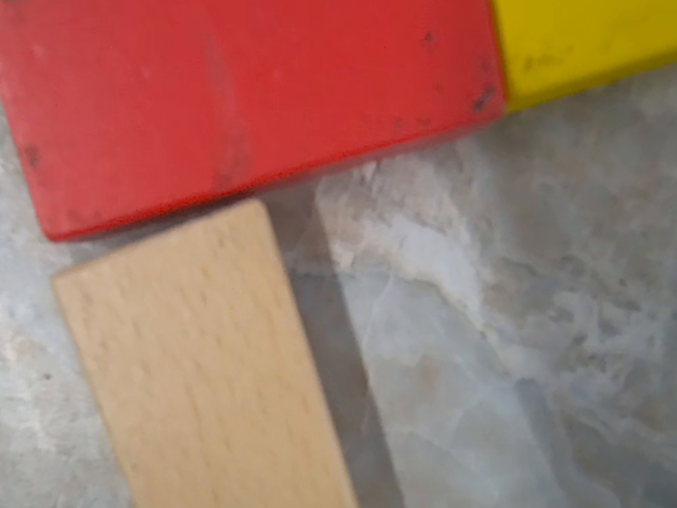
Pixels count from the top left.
> Please report the distance between the lens and the peach block seen at [218, 437]. In m, please. Answer in JSON.
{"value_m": 0.072}
> If you measured straight from the peach block seen at [218, 437] to pixel [335, 363] with a ruler, what would you get? In m, please. Answer in JSON.
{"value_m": 0.024}
> How far would I have to move to get from the red block seen at [235, 40] to pixel [356, 346] in a straight line? In m, please. Answer in JSON.
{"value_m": 0.044}
